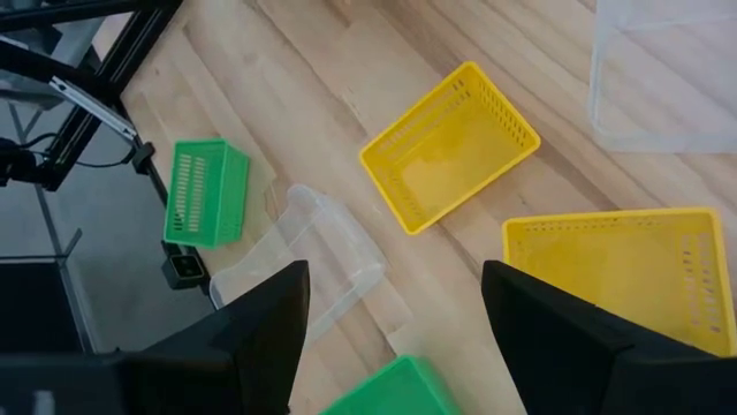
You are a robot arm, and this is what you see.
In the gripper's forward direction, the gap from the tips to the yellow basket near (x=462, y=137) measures 12.8 inches.
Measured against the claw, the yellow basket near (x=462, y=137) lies right.
